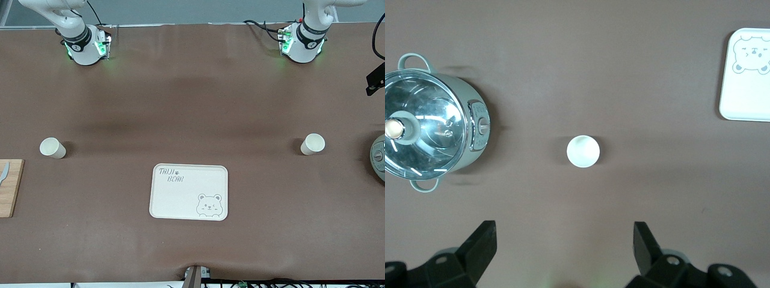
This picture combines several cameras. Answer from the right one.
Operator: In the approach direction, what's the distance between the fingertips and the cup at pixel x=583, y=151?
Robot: 385 mm
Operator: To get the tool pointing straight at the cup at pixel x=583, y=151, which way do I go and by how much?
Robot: 20 mm to the right and 19 mm up
